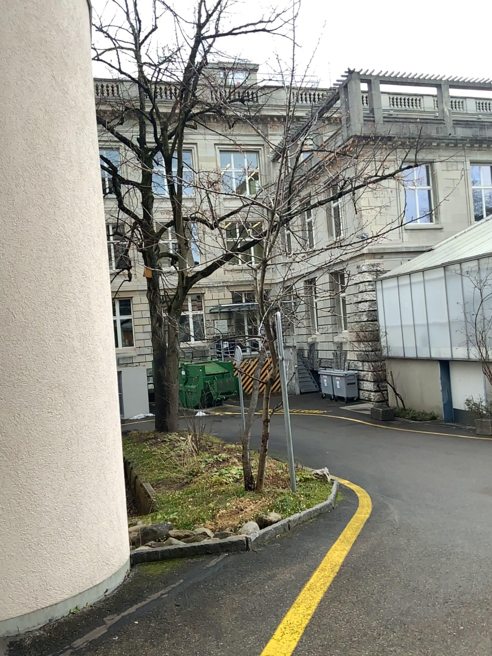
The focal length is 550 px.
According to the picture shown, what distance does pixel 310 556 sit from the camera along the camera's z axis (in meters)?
4.22

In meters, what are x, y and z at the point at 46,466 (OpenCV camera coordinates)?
(-1.21, 0.89, 3.33)

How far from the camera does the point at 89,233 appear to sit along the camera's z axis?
3.89 metres

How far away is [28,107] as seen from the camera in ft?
11.2

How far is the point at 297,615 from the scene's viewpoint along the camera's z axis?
3238 millimetres

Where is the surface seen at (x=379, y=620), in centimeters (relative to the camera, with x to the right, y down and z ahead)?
(77, 172, 314)

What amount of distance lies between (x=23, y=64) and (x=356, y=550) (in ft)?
13.7

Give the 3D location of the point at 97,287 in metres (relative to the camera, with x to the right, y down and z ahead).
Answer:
(-1.08, -0.25, 4.01)

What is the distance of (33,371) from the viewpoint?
10.8 ft

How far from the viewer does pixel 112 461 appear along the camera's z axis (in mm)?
3916

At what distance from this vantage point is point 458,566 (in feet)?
12.7

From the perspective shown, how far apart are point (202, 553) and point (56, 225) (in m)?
2.83

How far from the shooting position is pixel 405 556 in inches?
161

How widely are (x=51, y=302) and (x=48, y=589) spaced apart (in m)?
1.75

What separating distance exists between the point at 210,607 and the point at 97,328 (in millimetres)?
2021

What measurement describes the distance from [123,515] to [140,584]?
483 mm

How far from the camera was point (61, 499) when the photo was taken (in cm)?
342
